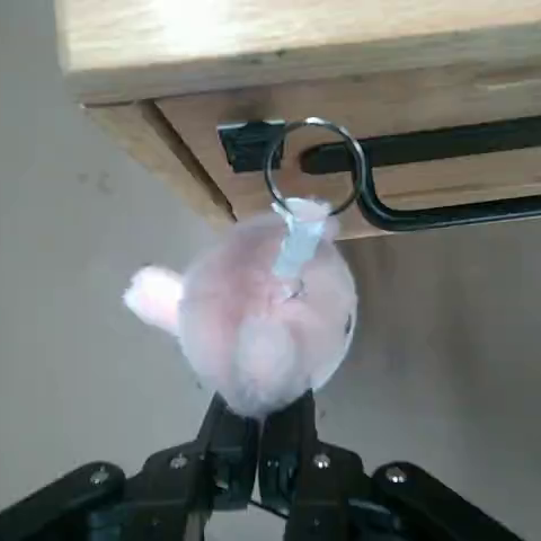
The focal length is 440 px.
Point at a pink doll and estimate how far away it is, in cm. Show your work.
Position in the image: (263, 333)
Endpoints: (222, 243), (295, 398)
Span in the image = √((295 - 222)² + (398 - 243)²) = 171 px
True span ≈ 5.5 cm
Depth = focal length × true span / span in the image = 440 × 5.5 / 171 = 14.2 cm
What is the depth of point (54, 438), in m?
0.412
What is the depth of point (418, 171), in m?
0.221
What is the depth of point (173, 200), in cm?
42.8
